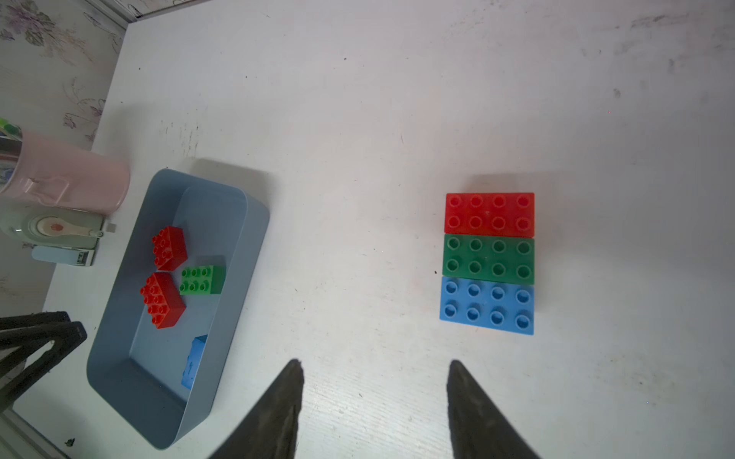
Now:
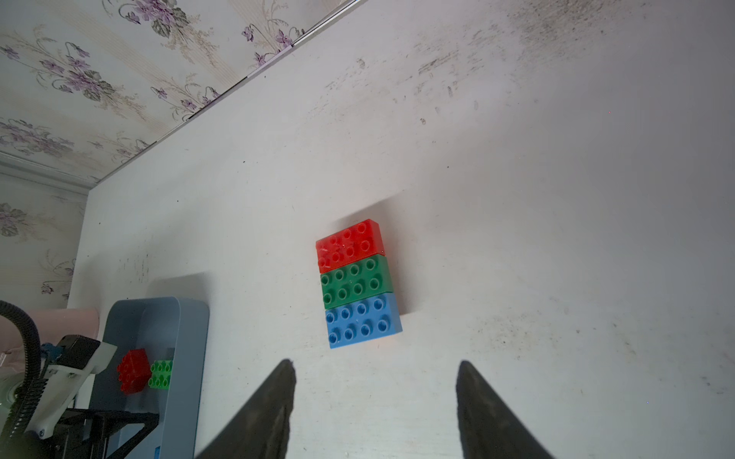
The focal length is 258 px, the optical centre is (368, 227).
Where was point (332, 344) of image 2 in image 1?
[446, 317]
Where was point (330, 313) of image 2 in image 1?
[451, 283]
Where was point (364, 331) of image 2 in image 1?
[496, 318]
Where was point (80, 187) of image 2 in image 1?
[118, 16]
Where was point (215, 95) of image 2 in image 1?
out of view
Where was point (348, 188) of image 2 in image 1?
[485, 141]
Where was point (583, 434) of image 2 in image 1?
out of view
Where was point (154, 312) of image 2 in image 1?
[199, 194]
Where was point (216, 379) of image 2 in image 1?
[266, 291]
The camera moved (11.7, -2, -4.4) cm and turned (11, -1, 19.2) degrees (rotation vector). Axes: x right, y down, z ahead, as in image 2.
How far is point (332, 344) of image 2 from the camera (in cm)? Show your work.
In image 1: (446, 317)
Lens distortion: small, but non-square pixels can throw off triangulation
Estimated depth: about 22.8 cm
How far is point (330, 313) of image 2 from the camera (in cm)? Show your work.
In image 1: (451, 283)
Lens distortion: small
Corrected for the turn = (451, 283) rotated by (-11, 1, -19.2) degrees = (484, 303)
Disparity in x = 484 - 330 = 154 px
Pixels from centre = 484 - 368 = 116 px
Depth = (focal length * move right - pixels from centre * move ahead) / disparity = (258 * 11.7 - 116 * (-4.4)) / 154 = (3018.6 - (-510.4)) / 154 = 3529 / 154 = 22.9 cm
